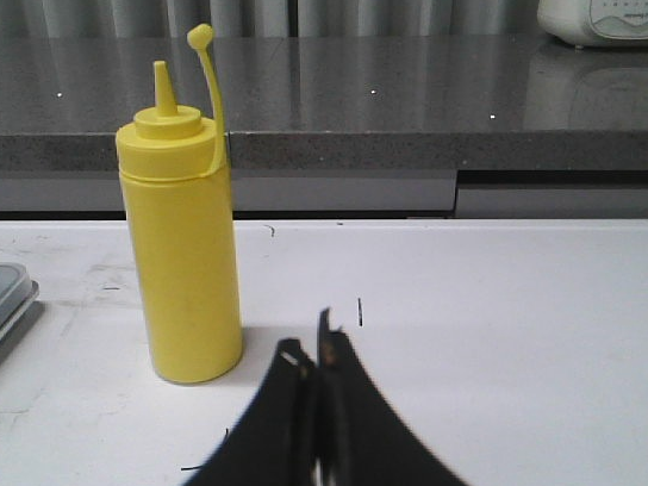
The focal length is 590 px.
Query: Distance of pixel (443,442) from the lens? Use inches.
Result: Around 13.6 in.
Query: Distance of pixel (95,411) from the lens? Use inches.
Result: Around 14.4 in.
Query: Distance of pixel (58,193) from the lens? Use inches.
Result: Around 23.6 in.
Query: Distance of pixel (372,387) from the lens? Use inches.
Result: Around 3.6 in.
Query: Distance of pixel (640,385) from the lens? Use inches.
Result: Around 15.2 in.
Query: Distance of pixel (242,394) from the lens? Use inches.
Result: Around 14.9 in.
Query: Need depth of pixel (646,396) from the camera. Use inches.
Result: Around 14.9 in.
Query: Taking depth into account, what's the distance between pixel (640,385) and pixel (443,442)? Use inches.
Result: Around 5.5 in.
